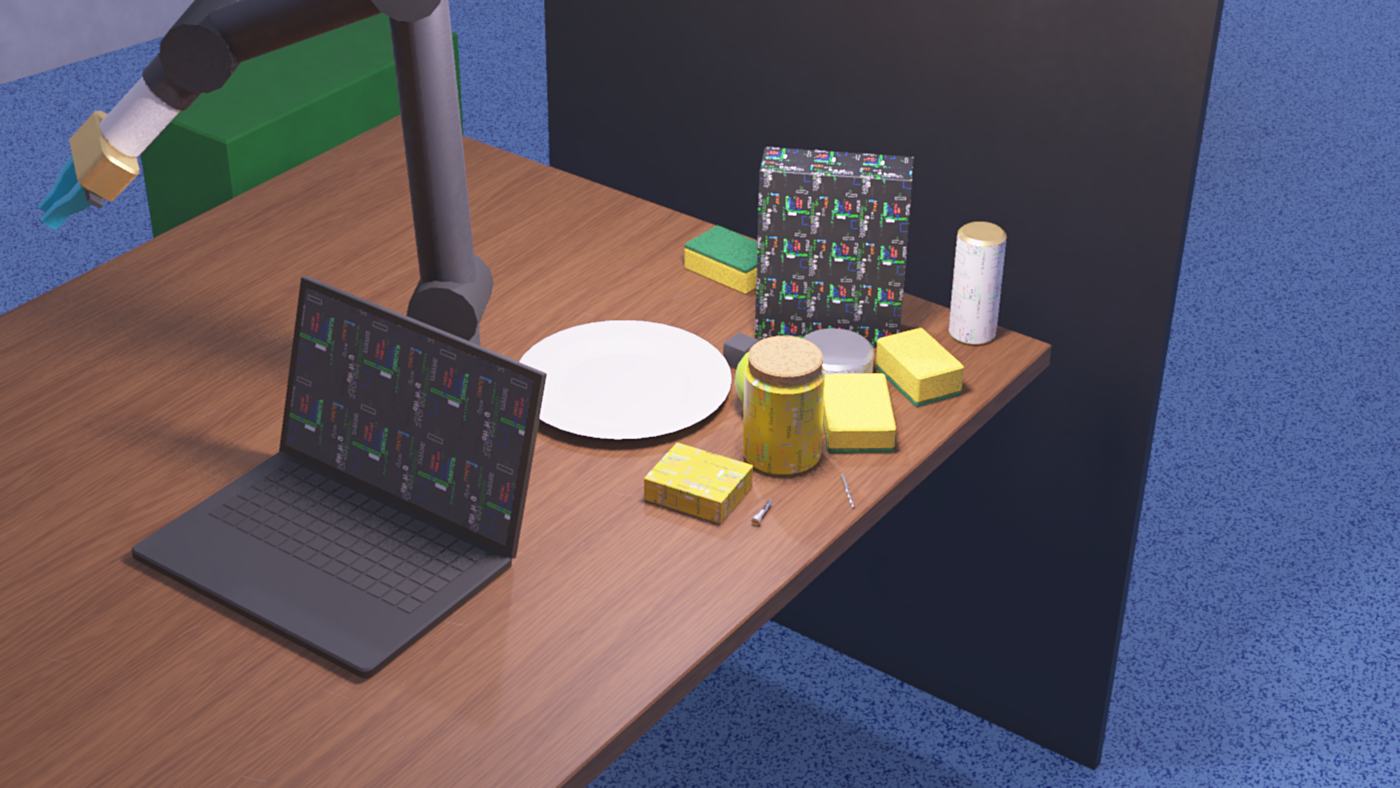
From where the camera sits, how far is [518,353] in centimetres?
227.3

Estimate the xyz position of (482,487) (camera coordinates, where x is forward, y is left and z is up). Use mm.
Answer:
(1947, 209, -90)

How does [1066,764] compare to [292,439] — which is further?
[1066,764]

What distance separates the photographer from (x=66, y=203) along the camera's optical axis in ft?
6.919

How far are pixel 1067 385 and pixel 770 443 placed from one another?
31.07 inches

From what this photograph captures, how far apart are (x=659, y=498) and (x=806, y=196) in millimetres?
391

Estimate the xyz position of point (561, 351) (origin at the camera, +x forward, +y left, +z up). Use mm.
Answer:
(2256, 154, 47)

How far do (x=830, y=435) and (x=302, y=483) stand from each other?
540 millimetres

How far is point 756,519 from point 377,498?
37.8 cm

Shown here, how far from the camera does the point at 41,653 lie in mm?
1837

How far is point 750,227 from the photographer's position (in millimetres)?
2935

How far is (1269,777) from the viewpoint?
3.001 metres

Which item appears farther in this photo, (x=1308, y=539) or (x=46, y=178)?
(x=46, y=178)

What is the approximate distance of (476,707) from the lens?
1.783 metres

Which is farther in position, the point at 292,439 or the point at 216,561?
the point at 292,439

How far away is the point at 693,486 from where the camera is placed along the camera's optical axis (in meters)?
2.017

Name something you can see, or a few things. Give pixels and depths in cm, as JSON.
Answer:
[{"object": "cube", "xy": [737, 348], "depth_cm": 223.4}, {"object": "plate", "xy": [628, 379], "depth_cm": 222.3}]

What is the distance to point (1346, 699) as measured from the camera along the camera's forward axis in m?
3.147
